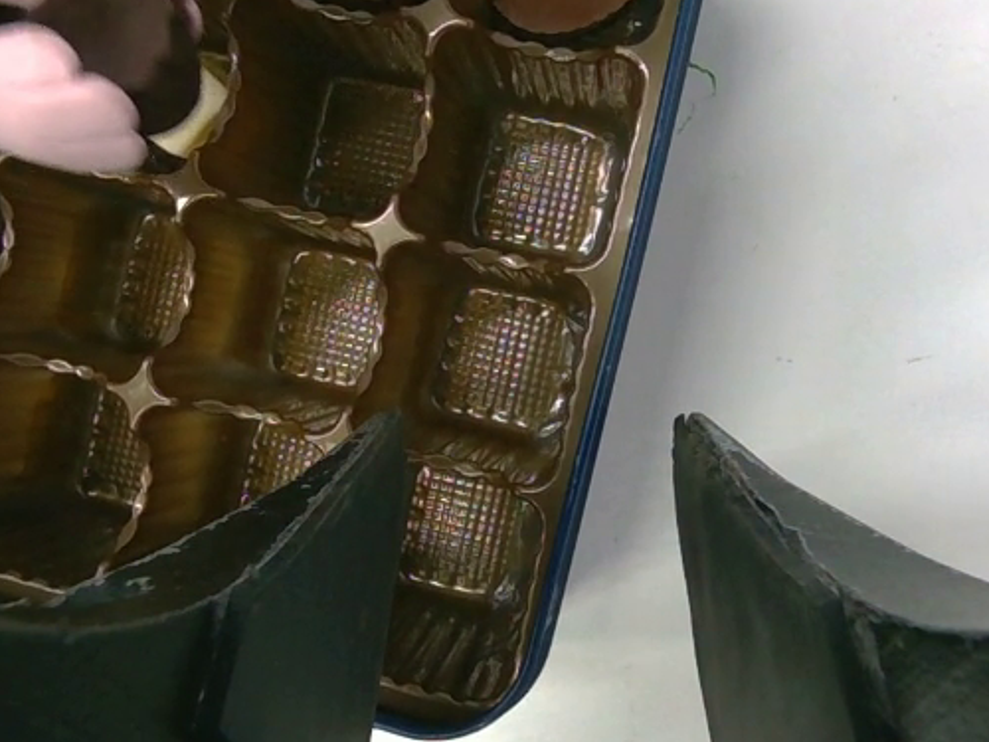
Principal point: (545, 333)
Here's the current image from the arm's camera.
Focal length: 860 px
(1) from the fingertips to the brown gridded liner, what's the x, y, z offset in mm? axes are x right, y down, z forward.
Solution: (-103, -11, 33)
